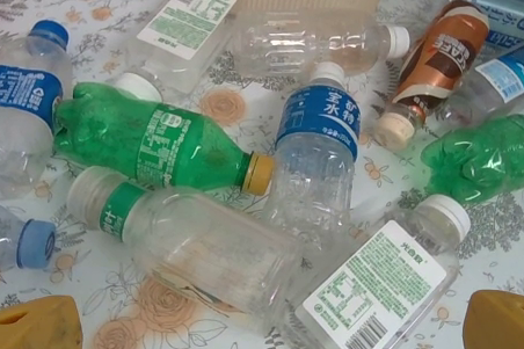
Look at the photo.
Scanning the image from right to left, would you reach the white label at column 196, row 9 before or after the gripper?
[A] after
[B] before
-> [A]
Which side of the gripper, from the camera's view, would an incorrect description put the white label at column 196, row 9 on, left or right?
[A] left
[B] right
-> [B]
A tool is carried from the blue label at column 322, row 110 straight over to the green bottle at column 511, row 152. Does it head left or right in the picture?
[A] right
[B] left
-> [A]
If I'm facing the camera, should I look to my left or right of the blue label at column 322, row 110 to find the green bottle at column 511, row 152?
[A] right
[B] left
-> [B]
